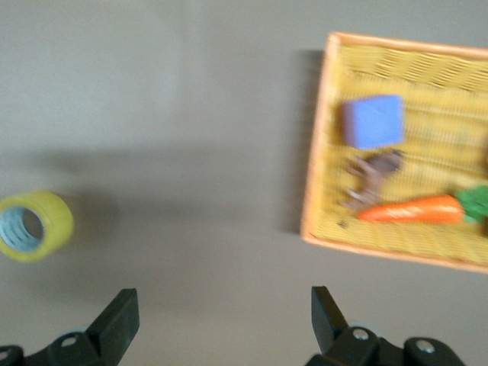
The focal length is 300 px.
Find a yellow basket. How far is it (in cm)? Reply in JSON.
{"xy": [439, 80], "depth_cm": 41.8}
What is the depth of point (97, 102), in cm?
46.9
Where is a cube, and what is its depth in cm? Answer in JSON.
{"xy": [374, 120], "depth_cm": 38.8}
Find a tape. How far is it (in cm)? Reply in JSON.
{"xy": [24, 245], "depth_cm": 45.4}
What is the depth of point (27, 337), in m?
0.557
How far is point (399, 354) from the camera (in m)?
0.100
